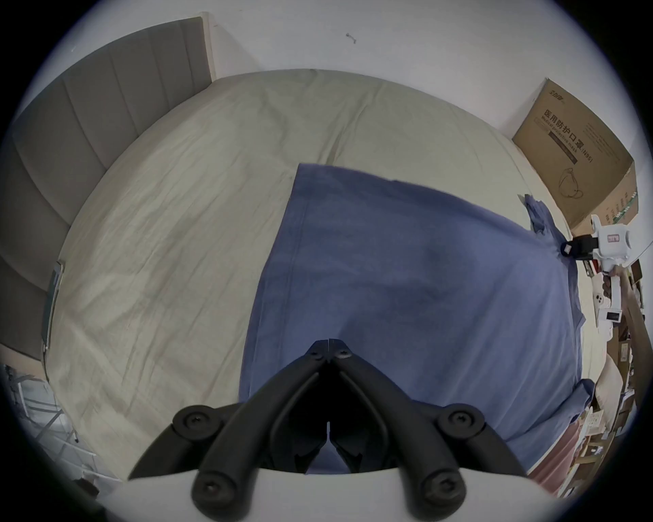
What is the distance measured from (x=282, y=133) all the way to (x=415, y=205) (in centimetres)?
21.4

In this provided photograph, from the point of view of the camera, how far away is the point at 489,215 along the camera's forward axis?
0.212 meters

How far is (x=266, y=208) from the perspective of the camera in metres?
0.178

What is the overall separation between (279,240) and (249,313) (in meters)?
0.067

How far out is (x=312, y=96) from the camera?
12.90 inches

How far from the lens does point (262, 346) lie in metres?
0.128

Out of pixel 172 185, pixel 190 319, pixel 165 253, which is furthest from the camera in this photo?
pixel 172 185

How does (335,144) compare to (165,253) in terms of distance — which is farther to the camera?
(335,144)

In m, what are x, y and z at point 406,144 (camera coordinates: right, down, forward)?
(0.128, -0.190, 0.258)

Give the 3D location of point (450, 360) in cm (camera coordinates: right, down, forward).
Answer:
(11.4, 9.1, 14.1)

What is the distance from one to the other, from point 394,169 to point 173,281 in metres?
0.276

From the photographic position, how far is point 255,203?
180 mm

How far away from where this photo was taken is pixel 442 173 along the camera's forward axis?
236 mm

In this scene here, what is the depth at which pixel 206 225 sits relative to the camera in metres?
0.166

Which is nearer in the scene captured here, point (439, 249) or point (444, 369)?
point (444, 369)

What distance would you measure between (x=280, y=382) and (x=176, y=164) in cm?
31.6

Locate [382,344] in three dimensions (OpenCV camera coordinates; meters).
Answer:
(0.045, 0.067, 0.144)

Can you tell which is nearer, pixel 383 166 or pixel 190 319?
pixel 190 319

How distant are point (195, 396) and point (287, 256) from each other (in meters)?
0.140

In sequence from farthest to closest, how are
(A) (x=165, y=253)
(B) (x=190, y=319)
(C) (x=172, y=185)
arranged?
(C) (x=172, y=185) > (A) (x=165, y=253) > (B) (x=190, y=319)

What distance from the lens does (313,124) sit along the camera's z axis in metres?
0.257

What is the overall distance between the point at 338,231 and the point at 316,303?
6.8 centimetres

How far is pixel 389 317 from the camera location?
154 millimetres
